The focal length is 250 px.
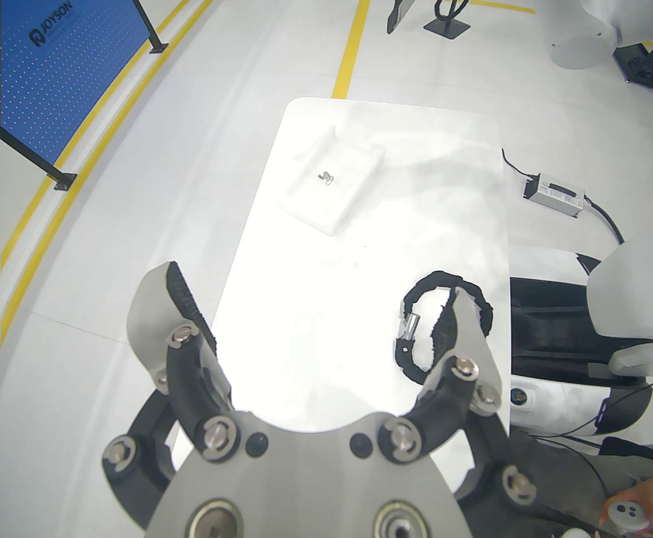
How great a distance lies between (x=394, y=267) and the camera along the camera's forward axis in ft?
1.718

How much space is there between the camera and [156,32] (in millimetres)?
2140

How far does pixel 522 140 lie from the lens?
1.378 metres

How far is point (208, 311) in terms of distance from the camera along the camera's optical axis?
115.7 cm

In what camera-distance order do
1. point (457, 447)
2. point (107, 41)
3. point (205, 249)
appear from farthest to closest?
point (107, 41), point (205, 249), point (457, 447)

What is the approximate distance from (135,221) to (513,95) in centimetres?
254.3

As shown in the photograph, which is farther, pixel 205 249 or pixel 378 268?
pixel 205 249

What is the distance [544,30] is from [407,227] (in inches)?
111.92

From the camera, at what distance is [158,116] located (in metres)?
1.699

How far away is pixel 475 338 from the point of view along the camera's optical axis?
93 millimetres

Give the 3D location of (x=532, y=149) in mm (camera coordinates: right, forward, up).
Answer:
(1299, 1349, 734)

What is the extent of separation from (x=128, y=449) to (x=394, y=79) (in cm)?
218.8

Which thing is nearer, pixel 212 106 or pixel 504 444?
pixel 504 444

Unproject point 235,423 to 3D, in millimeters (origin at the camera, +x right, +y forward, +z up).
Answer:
(-20, 62, -39)

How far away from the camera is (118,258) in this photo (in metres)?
1.312

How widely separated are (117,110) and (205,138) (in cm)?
92.5

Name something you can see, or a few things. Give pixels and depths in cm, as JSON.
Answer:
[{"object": "power adapter", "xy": [555, 195], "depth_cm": 116.0}, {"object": "lock", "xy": [441, 279], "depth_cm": 48.9}]

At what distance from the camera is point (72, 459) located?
964 mm
